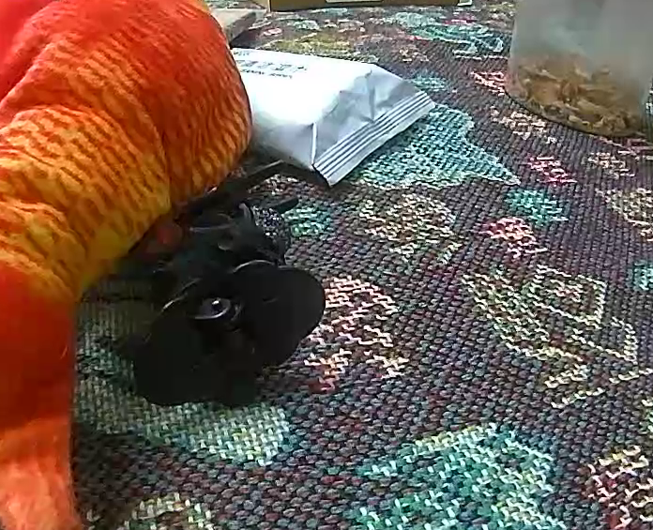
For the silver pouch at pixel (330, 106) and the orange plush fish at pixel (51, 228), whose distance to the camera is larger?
silver pouch
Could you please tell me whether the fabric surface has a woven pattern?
Yes, the fabric has a colourful woven pattern.
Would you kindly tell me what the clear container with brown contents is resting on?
It is resting on the multicoloured woven fabric.
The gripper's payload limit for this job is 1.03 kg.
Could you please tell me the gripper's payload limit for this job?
1.03 kg
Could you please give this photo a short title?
Plush toy on patterned fabric
